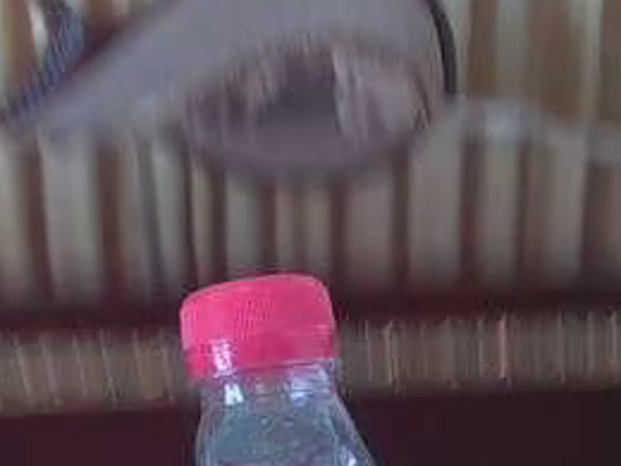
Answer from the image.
Q1. i need the depth for the surface at 481,60
Use m. Reply in plain English.
A1. Looking through the camera, the surface at 481,60 is about 2.38m away.

Q2. How far is the surface at 326,96 from where the picture was taken? Use m. Reply in plain English.
A2. In camera coordinates, the surface at 326,96 has a depth of 1.68m.

Q3. From the camera, how far is the surface at 352,10? Use m. Reply in plain English.
A3. The surface at 352,10 appears at a camera distance of 1.82m.

